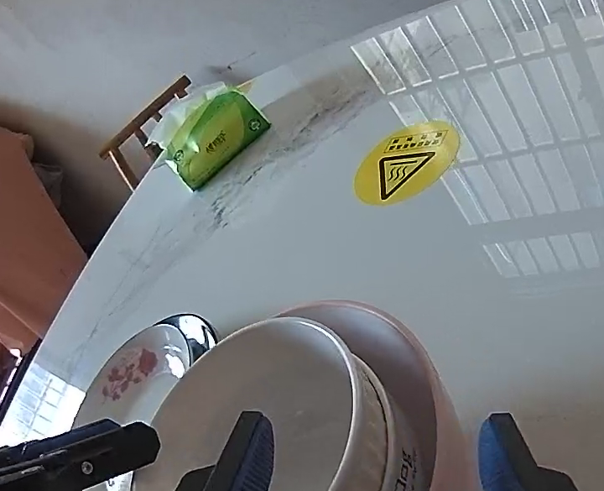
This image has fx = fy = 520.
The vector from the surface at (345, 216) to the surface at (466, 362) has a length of 18.5 centimeters.
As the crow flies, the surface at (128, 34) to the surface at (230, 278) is 141.9 centimeters.
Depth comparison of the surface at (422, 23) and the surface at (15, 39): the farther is the surface at (15, 39).
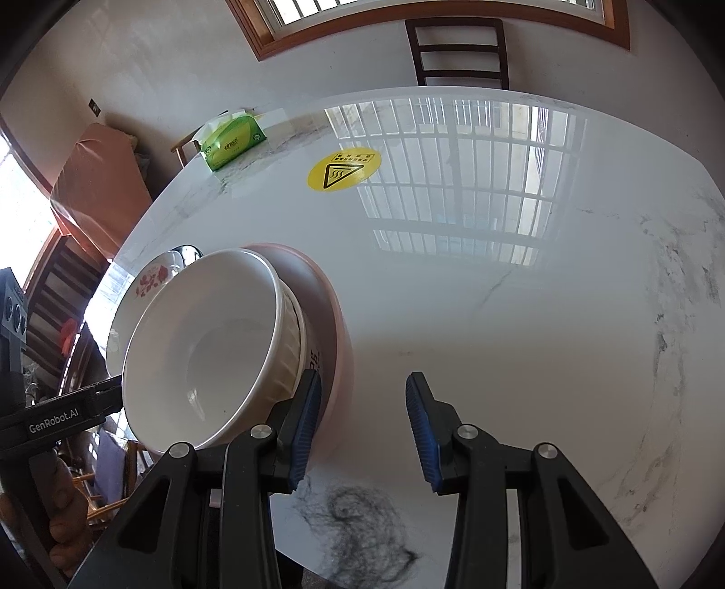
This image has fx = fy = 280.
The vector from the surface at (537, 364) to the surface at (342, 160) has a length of 31.9 centimeters.
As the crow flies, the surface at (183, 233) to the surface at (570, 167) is 55.0 centimeters.
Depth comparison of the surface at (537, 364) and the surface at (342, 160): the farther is the surface at (342, 160).
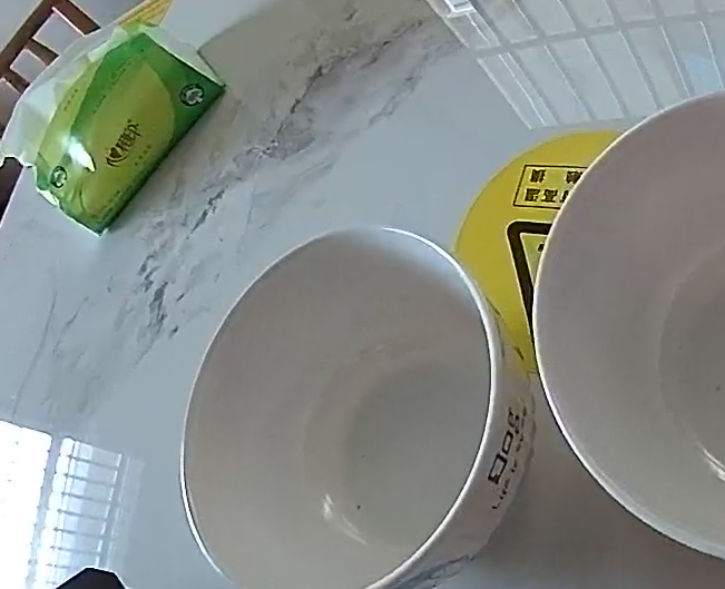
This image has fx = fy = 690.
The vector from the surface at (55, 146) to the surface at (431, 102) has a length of 26.0 centimeters.
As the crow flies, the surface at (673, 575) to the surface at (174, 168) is 36.8 centimeters.
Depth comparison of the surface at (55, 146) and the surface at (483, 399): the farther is the surface at (55, 146).
